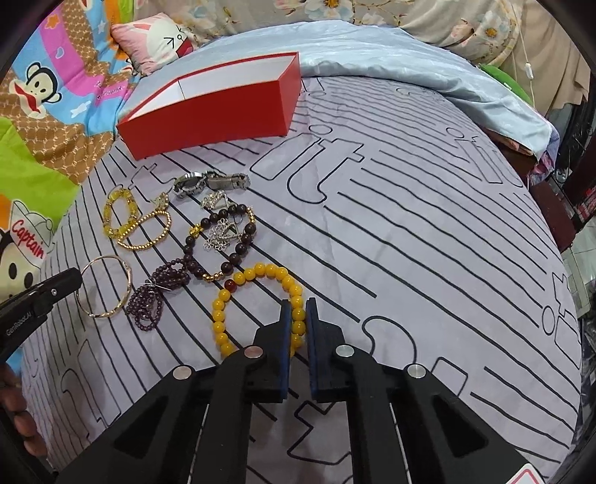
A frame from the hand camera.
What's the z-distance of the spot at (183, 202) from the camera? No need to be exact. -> The depth is 19cm.
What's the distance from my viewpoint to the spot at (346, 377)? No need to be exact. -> The camera is 7cm from the spot at (346, 377).
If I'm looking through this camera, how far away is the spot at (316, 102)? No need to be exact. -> Looks like 27cm.
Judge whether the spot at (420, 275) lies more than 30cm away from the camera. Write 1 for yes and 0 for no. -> 0
